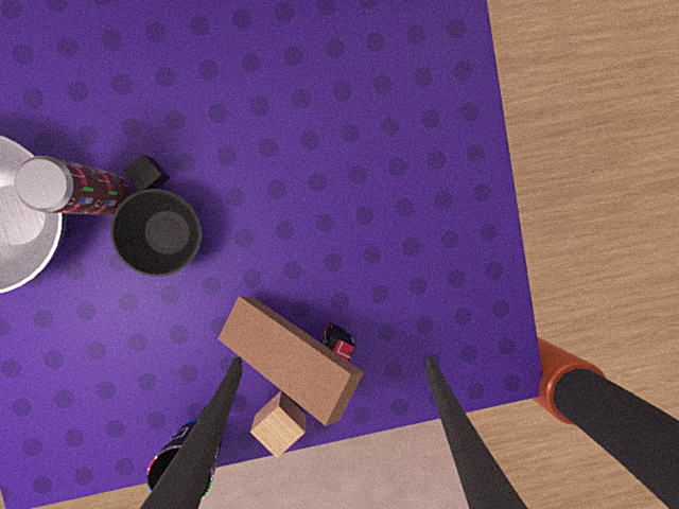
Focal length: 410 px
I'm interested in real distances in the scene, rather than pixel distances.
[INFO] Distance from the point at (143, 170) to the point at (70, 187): 0.108 m
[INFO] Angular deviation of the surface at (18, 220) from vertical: 90 deg
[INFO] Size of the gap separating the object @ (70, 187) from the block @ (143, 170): 0.011 m
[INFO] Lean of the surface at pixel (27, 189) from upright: 90 deg
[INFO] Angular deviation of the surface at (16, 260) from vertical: 51 deg
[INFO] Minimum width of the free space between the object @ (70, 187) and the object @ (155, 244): 0.006 m
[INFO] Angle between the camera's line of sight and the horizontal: 84 deg
